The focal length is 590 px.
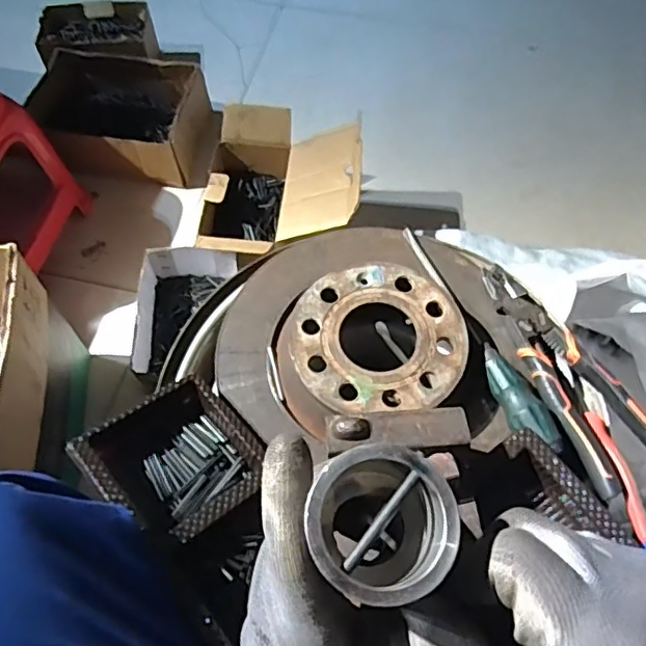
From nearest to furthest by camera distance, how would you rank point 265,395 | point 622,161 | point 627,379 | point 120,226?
1. point 265,395
2. point 627,379
3. point 120,226
4. point 622,161

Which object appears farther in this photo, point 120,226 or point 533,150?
point 533,150

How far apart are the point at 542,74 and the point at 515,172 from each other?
0.264m

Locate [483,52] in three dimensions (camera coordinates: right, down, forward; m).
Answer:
(0.329, -0.555, 1.234)

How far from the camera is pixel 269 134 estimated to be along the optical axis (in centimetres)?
94.0

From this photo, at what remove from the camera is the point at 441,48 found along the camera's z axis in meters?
1.225

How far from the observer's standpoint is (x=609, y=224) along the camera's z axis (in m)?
1.037

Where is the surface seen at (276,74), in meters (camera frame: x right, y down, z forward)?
(-0.090, -0.482, 1.159)

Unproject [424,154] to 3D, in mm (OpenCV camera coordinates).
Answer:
(186, -311, 1102)

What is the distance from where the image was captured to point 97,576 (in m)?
0.336

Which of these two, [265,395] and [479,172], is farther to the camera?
[479,172]

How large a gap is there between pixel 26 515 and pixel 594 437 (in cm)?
40.9

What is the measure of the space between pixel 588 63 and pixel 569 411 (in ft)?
3.343

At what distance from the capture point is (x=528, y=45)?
125.9 centimetres

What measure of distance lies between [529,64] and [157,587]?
1.217m

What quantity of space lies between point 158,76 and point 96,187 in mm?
229

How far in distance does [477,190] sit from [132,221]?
608mm

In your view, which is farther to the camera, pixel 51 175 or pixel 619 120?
pixel 619 120

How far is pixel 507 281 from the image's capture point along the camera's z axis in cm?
54.5

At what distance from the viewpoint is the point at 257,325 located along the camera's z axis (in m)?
0.534

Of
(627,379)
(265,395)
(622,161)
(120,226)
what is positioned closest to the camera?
(265,395)

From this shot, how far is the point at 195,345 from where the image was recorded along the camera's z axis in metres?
0.539

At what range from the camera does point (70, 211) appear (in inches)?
37.29
